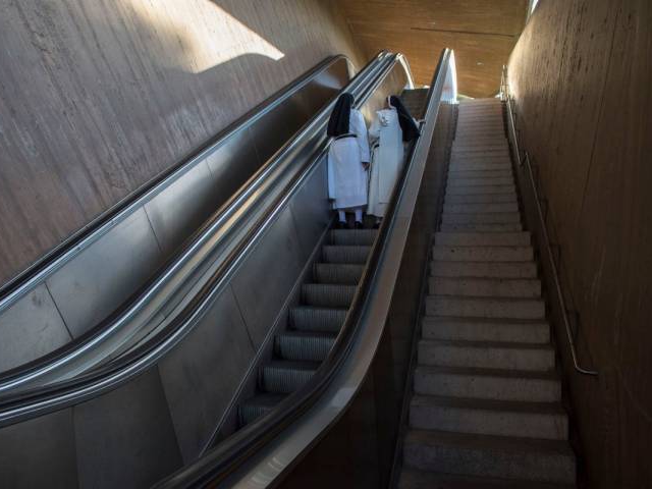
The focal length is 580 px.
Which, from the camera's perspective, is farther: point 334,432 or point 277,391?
point 277,391

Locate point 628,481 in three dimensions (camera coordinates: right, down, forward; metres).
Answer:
(1.08, 0.84, 2.09)

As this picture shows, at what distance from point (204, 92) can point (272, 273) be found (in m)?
1.91

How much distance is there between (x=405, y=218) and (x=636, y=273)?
1650mm

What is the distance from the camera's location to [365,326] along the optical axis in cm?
242

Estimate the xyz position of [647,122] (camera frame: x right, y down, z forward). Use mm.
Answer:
(1096, -415, 2000)

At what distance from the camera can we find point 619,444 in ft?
7.23

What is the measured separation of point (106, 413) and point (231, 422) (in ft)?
3.18

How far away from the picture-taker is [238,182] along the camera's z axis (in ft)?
16.6

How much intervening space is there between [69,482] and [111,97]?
99.0 inches

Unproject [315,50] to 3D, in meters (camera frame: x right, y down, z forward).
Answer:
(-0.17, -3.00, 9.01)

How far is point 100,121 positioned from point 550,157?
3.08 meters

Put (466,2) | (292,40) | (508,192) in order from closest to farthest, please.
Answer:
(508,192)
(292,40)
(466,2)

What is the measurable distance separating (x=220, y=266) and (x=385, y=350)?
3.48 feet

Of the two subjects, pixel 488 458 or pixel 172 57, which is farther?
pixel 172 57

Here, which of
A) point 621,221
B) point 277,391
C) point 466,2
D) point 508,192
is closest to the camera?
point 621,221

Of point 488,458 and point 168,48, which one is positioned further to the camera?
point 168,48

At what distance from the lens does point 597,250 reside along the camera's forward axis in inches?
104

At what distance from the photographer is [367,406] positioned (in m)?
2.20

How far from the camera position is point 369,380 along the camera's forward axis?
2199 millimetres

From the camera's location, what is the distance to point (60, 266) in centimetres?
292

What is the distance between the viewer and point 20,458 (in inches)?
78.7

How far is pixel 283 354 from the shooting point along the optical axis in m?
3.77
